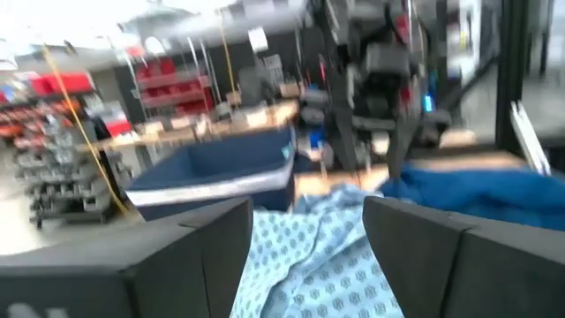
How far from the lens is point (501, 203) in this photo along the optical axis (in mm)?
361

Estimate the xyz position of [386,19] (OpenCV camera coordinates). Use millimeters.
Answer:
(124, -173, 347)

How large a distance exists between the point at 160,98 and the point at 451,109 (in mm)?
3696

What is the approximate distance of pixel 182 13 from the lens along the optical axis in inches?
139.74

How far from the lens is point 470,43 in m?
3.108

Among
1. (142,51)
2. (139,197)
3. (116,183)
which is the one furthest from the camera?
(142,51)

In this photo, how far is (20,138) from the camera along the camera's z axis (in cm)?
239.3

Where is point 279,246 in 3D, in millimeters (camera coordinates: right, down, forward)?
(-6, 94, 314)

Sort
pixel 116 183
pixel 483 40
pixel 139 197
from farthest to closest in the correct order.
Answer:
pixel 483 40 > pixel 116 183 > pixel 139 197

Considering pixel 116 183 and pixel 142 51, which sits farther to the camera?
pixel 142 51

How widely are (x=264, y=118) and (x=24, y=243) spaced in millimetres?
2244

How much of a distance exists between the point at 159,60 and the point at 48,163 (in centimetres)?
187.3

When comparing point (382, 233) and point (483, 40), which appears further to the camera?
point (483, 40)

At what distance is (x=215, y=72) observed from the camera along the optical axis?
3665 millimetres

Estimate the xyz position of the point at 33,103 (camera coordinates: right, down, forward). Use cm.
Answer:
(-202.0, -46.2, 227.6)

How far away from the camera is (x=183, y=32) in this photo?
3595 millimetres

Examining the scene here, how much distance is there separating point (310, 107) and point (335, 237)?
0.160 m

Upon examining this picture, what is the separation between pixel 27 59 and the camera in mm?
3071

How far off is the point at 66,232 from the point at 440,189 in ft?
9.419

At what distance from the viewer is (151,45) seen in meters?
3.663

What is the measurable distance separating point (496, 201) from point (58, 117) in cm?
276.1

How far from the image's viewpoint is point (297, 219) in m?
0.317

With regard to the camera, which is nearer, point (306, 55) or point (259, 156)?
point (259, 156)
